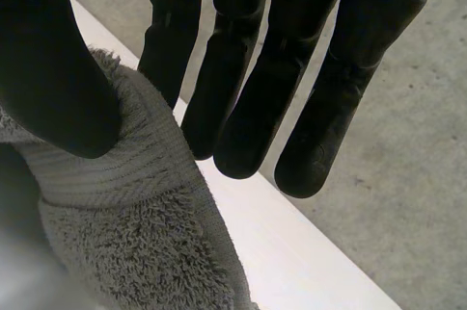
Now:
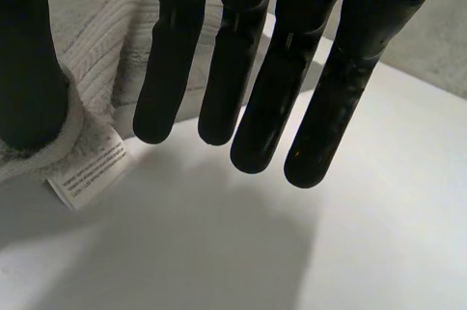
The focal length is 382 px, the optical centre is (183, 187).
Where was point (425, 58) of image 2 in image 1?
[349, 236]
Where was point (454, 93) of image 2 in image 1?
[365, 272]
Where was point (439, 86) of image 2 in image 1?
[355, 262]
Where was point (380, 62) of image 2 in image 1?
[315, 227]
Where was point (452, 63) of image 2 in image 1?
[368, 247]
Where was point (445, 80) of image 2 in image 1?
[360, 259]
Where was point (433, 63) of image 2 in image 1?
[355, 242]
